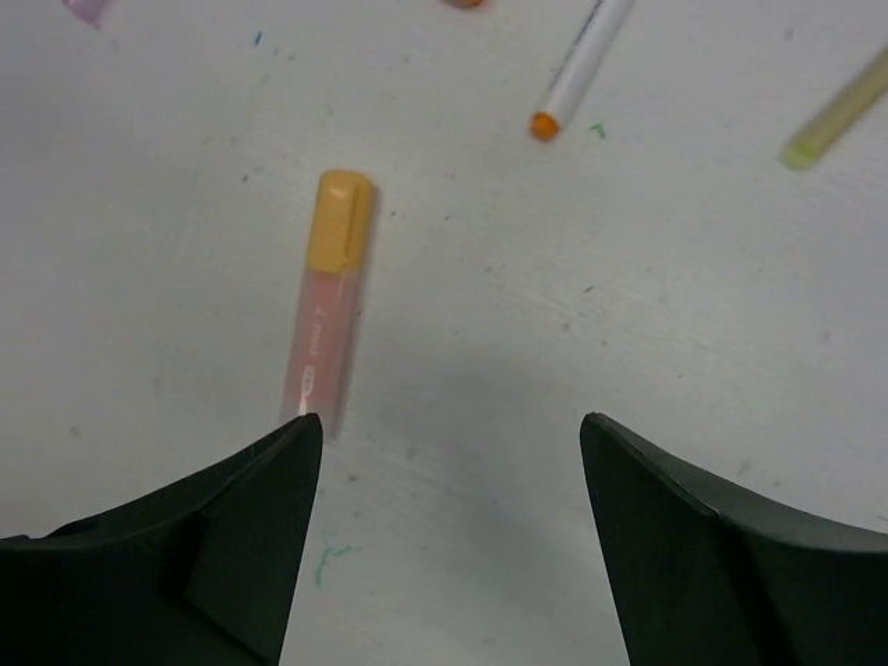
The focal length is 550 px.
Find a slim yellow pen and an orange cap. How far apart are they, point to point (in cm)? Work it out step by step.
Slim yellow pen: at (862, 93), depth ≈ 22.7 cm
Orange cap: at (347, 193), depth ≈ 22.7 cm
Offset in the image plane ≈ 22.1 cm
Depth offset = 22.7 − 22.7 = 0.0 cm
Distance = √(offset in the image plane² + depth offset²) = √(22.1² + 0.0²) = 22.1 cm
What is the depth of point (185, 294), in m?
0.250
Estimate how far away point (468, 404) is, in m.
0.241
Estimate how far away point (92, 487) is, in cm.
25.4
